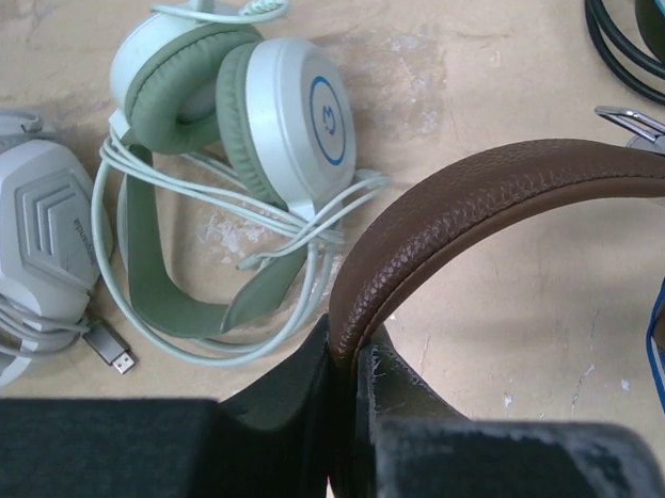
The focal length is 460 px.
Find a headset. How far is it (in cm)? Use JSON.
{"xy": [183, 98], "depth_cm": 25.7}
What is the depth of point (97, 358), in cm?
35.9
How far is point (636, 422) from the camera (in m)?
0.278
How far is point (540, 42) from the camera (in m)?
0.299
